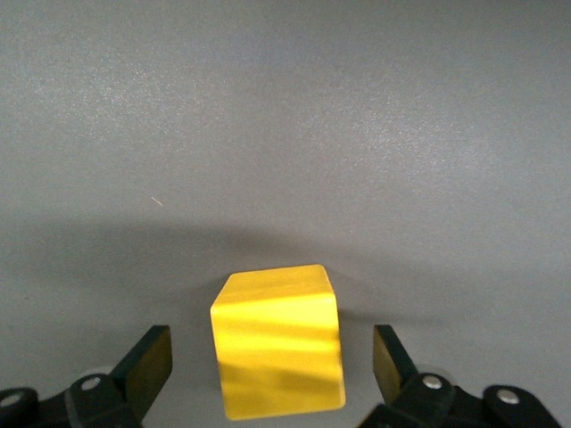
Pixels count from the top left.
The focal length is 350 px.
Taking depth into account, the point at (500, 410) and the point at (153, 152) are seventeen centimetres apart.
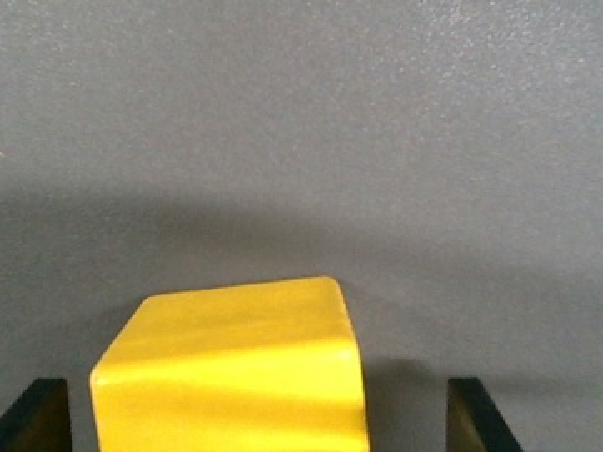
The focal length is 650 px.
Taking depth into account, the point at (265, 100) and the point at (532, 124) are seven centimetres apart.
